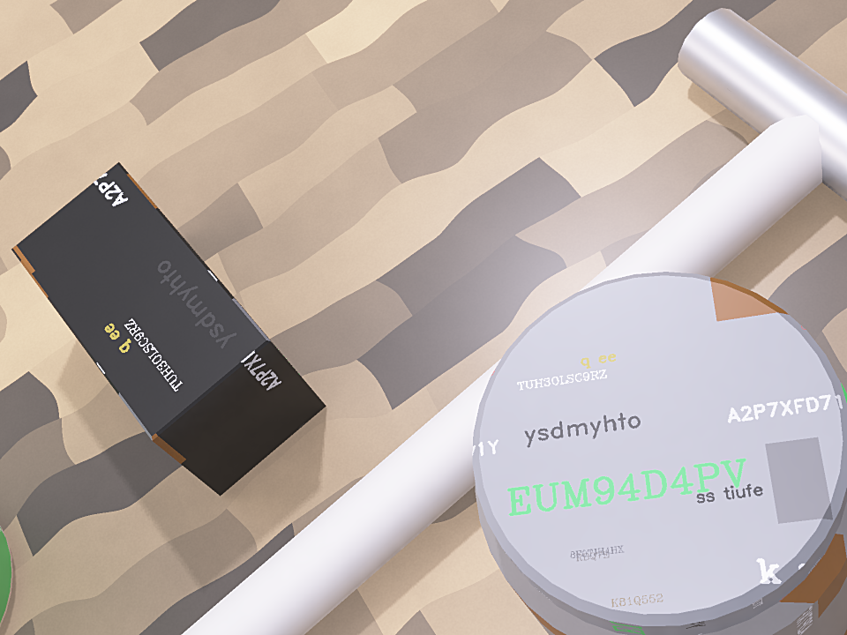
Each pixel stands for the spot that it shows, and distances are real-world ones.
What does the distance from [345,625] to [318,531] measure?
3.4cm

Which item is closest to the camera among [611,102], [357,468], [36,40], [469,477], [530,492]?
[530,492]

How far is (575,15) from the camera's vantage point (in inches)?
19.91

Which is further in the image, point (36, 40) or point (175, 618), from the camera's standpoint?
point (36, 40)

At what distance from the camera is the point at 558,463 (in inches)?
11.42

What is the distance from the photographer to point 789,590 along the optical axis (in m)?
0.277

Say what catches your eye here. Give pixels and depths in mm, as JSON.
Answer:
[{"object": "jar", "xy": [667, 465], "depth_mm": 284}]

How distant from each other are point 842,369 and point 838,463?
0.152 meters

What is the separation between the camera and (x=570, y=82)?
493mm

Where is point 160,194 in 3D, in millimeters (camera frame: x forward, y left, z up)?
(520, 102, 48)

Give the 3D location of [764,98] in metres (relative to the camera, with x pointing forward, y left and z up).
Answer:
(0.441, -0.112, 0.072)

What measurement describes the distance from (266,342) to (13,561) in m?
0.133

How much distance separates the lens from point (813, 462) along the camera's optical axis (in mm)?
276

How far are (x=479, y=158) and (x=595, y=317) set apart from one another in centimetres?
19.6

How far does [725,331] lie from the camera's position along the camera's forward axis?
0.962ft

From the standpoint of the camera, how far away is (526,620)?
0.411 m

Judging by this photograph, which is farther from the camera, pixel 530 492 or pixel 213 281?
pixel 213 281

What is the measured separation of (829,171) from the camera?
0.429 metres
